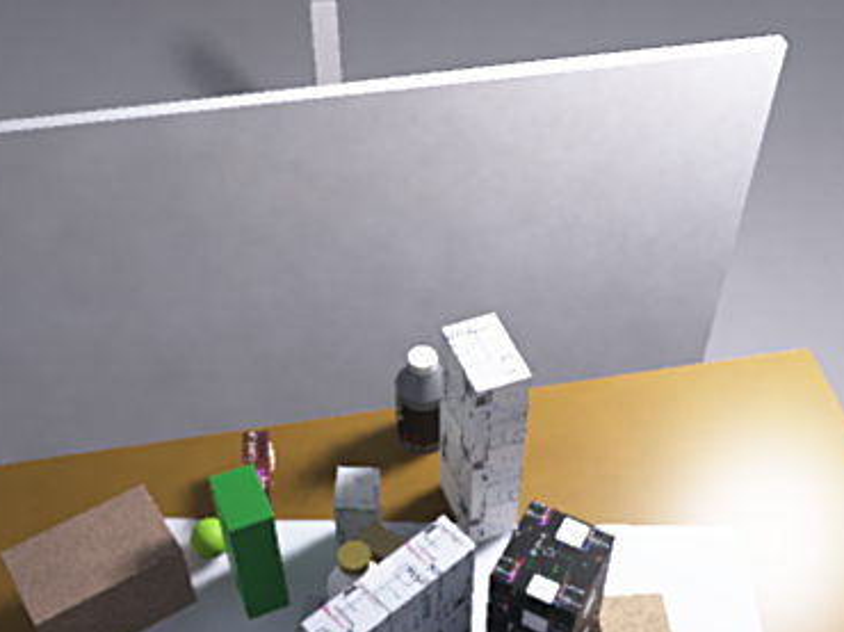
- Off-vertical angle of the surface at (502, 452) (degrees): 0
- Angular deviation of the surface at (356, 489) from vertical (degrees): 90
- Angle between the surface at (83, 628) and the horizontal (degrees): 90
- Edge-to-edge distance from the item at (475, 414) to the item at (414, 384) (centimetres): 4.3
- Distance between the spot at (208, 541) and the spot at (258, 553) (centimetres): 11.8
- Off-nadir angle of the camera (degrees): 45
